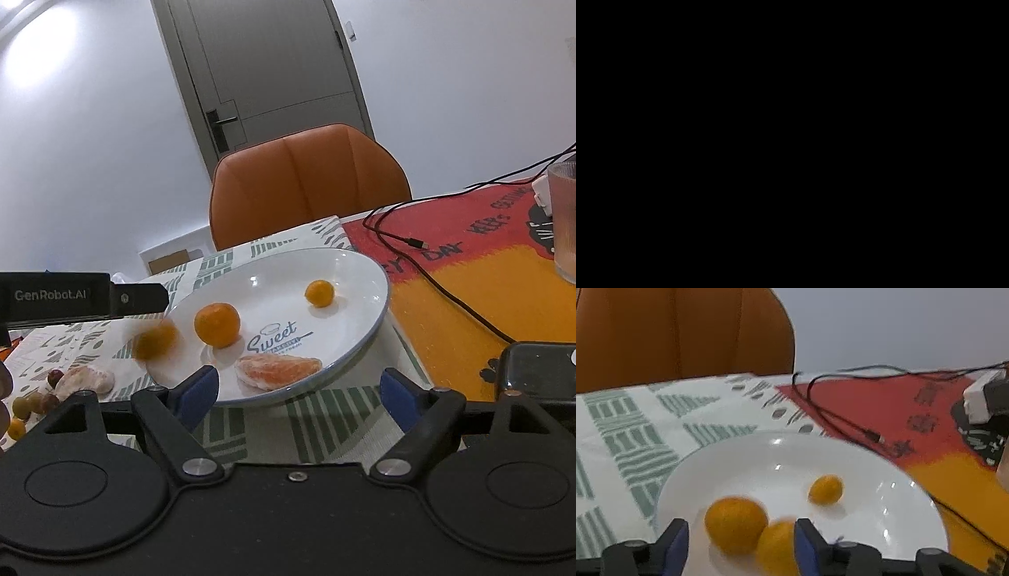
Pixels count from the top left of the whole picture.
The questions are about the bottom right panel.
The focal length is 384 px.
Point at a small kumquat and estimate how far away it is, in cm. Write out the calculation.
Pixel: (825, 488)
Edges: (808, 490), (843, 490)
Size in pixels = 843 - 808 = 35 px
Physical size: about 2.7 cm
Depth = focal length * physical size / size in pixels = 384 * 2.7 / 35 = 29.6 cm
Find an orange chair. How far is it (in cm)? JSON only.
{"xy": [678, 321], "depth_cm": 73.7}
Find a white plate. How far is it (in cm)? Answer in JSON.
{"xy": [891, 485], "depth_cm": 29.5}
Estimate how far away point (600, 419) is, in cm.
39.7
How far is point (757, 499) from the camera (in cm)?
29.2
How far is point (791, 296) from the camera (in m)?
1.248
